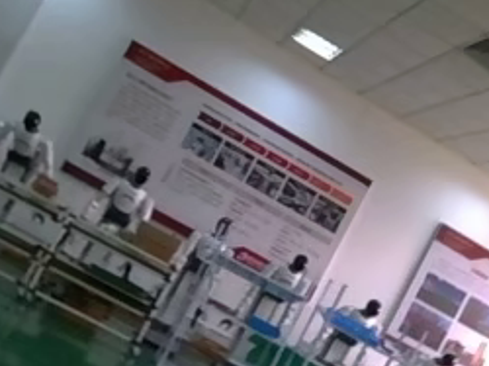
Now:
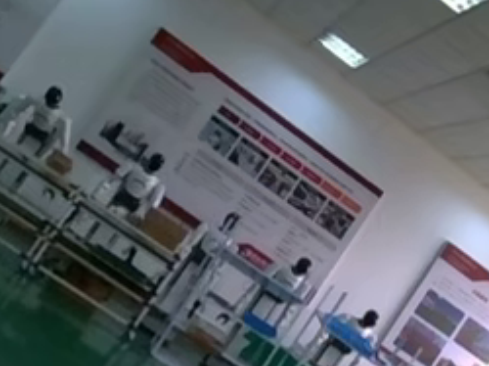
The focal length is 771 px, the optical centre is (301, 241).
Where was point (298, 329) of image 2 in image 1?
[301, 327]
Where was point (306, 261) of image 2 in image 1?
[302, 258]
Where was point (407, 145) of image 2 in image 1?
[391, 132]
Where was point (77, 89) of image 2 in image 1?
[54, 110]
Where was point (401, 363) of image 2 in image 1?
[408, 349]
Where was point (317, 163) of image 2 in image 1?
[303, 159]
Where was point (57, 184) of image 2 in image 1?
[45, 208]
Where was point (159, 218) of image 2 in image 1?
[151, 231]
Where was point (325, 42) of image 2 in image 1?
[298, 37]
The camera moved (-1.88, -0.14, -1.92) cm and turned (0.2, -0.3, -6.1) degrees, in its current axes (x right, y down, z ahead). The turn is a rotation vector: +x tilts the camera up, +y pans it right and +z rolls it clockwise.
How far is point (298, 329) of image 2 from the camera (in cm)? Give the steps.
Same point in image 1: (301, 327)
Lens distortion: small
Corrected for the turn = (301, 327) rotated by (-0.2, 0.3, 6.1) degrees = (296, 329)
Shift in x = 296 - 298 = -2 px, too small to triangulate
Estimated depth: about 767.3 cm
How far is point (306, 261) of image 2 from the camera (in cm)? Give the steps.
Same point in image 1: (302, 258)
Lens distortion: small
Corrected for the turn = (302, 258) rotated by (-0.2, 0.3, 6.1) degrees = (304, 261)
Shift in x = 304 - 306 = -2 px, too small to triangulate
Estimated depth: about 783.3 cm
